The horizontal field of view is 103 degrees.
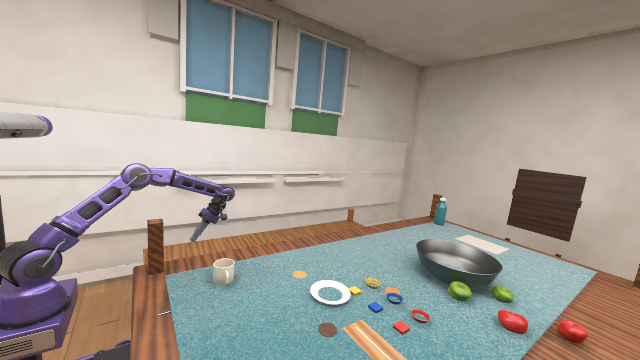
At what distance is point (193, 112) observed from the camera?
8.025 feet

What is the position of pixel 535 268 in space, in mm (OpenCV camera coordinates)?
(1350, 554, 1615)

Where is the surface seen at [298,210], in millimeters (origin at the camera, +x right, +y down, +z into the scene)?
(-275, 390, 3294)

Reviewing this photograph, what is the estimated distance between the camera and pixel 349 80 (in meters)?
3.344

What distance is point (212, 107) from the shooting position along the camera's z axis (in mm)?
2532

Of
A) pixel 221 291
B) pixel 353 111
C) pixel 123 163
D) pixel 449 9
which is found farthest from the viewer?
pixel 353 111

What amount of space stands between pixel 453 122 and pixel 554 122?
45.78 inches

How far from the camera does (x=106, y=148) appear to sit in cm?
210.1

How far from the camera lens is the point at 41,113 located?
1.858 m

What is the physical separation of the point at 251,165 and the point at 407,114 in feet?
9.086

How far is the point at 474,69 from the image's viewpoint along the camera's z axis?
360.4cm

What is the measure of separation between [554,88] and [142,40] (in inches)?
165.67

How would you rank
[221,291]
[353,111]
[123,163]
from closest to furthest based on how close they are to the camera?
1. [221,291]
2. [123,163]
3. [353,111]

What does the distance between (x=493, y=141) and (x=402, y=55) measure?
1752 mm

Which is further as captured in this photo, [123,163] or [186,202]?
[186,202]

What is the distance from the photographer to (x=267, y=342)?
85.2cm

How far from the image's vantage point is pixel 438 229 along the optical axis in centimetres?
220.8

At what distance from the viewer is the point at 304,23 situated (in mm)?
2837

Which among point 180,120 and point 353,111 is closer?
point 180,120

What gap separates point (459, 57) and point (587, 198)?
7.564ft

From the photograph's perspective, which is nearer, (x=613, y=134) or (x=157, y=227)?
(x=157, y=227)

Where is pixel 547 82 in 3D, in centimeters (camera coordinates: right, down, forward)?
(261.9, -112.2, 296.8)

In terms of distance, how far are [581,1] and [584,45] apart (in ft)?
2.897
